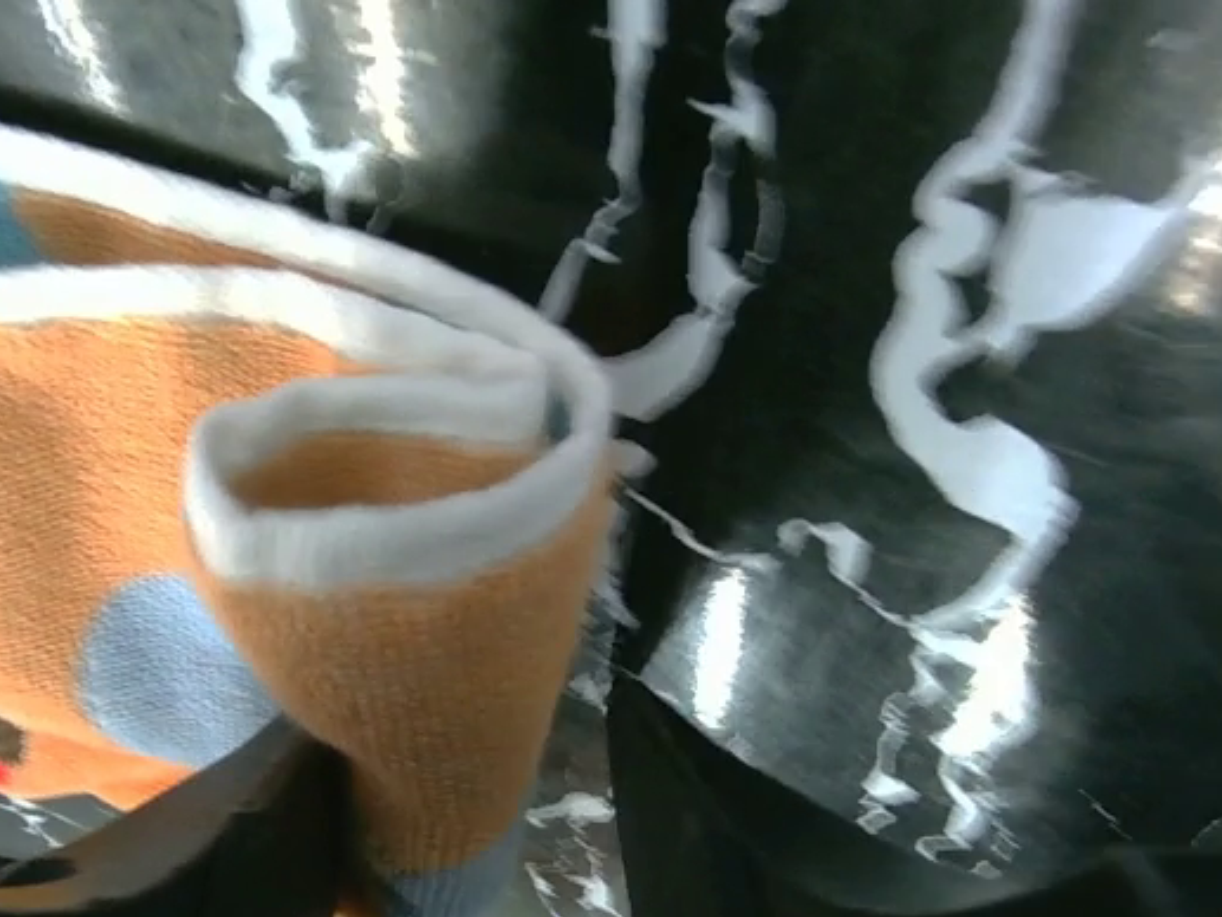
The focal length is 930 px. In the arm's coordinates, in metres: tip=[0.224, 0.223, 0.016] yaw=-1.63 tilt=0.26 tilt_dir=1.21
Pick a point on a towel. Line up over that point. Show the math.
Towel: at (126, 462)
Going straight down, the gripper lands at: (478, 697)
Offset right in the image ≈ -0.043 m
Offset up in the image ≈ 0.048 m
Image right, in the arm's axes = (cos(yaw), sin(yaw)) = (cos(-1.63), sin(-1.63)) = (-0.059, -0.998)
Image up, in the arm's axes = (-sin(yaw), cos(yaw)) = (0.998, -0.059)
Move = offset right · image right + offset up · image up = -0.043 · (-0.059, -0.998) + 0.048 · (0.998, -0.059) = (0.050, 0.040) m
New position = tip + move = (0.224, 0.223) + (0.050, 0.040) = (0.274, 0.263) m
Distance to move = √(0.050² + 0.040²) = 0.064 m
Lined up before moving (within 0.02 m)? 0.064 ≥ 0.02, so no
